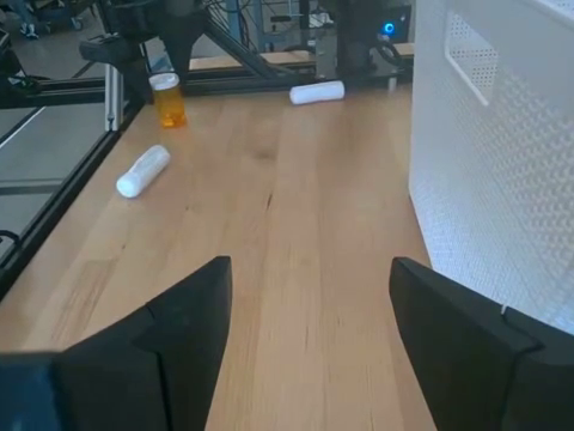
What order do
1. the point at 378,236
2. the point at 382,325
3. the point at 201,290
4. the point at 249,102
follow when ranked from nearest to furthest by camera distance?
1. the point at 201,290
2. the point at 382,325
3. the point at 378,236
4. the point at 249,102

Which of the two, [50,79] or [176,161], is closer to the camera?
[176,161]

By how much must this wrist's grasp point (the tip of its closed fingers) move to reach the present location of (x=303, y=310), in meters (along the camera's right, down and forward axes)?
(0.004, 0.055, 0.192)

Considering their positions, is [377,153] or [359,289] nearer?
[359,289]

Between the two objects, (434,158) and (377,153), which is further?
(377,153)

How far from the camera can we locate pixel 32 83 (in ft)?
2.191

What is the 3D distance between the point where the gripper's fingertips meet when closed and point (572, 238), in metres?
0.086

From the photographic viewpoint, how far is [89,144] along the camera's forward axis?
0.558 meters

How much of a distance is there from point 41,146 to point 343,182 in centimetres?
243.6

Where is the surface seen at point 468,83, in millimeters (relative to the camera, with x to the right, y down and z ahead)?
(96, -70, 207)

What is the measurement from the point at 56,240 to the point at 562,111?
42.1 cm

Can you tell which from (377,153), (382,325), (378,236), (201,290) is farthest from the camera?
(377,153)

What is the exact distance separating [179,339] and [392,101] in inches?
22.52

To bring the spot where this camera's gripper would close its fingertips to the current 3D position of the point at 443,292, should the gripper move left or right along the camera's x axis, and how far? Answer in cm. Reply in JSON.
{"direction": "right", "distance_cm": 2.5}

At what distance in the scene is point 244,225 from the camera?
38.3 centimetres

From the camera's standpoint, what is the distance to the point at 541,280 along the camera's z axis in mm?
150

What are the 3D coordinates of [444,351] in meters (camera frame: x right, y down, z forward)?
(0.032, 0.028, 0.079)

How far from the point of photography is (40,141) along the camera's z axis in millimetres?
2322

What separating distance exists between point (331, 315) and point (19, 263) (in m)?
0.301

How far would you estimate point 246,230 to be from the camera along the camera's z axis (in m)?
0.378

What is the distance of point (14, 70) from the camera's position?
2.117 ft

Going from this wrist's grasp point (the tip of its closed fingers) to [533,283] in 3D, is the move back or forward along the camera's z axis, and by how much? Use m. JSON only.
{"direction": "forward", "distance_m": 0.046}

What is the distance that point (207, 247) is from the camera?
36.4 centimetres

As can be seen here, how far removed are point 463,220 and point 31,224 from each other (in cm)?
41.5

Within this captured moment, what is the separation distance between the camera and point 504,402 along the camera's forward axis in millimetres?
62

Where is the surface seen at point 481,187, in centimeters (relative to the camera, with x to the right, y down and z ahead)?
(10.1, -1.5, 20.3)

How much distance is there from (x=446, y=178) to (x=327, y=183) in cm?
17.3
